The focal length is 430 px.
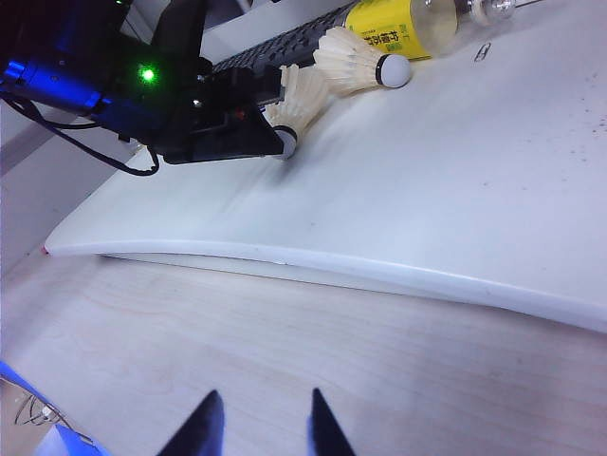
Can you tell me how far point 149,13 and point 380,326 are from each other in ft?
2.848

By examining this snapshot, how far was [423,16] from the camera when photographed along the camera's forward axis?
368 mm

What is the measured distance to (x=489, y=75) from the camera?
12.54 inches

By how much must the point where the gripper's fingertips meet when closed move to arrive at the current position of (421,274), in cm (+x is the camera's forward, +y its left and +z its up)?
(11.8, -6.5, 1.4)

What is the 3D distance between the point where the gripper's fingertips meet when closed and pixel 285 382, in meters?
0.195

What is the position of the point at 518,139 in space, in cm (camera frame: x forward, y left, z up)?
(25.0, -12.0, 5.0)

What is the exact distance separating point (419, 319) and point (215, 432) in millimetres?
197

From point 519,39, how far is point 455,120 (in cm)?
10.4

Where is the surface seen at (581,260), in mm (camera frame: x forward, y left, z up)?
(174, -110, -14)

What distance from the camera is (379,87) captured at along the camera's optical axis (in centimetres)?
40.1

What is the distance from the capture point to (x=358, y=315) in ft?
0.950

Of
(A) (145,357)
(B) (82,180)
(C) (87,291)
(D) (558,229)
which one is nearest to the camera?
(D) (558,229)

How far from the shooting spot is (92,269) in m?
0.576

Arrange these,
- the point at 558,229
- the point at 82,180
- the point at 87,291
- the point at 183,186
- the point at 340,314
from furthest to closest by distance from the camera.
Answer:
the point at 82,180 > the point at 87,291 > the point at 183,186 > the point at 340,314 > the point at 558,229

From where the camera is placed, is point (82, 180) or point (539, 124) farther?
point (82, 180)

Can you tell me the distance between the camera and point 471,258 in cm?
20.2

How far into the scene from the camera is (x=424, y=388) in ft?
0.757

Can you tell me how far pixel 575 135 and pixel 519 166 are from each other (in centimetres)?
3.2

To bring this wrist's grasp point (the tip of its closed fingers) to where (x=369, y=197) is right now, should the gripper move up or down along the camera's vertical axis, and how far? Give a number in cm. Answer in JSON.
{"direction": "up", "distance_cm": 5.6}

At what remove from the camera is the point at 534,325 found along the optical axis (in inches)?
8.89

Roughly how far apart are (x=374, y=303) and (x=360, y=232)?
6.0cm

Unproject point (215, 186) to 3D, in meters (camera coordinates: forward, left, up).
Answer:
(0.424, 0.092, 0.039)

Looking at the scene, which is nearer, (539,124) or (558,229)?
(558,229)

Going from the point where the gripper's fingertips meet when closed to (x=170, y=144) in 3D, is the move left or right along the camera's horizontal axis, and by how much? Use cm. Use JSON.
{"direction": "left", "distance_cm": 8.5}

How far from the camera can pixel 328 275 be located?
294 millimetres

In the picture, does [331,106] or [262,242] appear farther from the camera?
[331,106]

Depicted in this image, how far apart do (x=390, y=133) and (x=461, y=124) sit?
0.057m
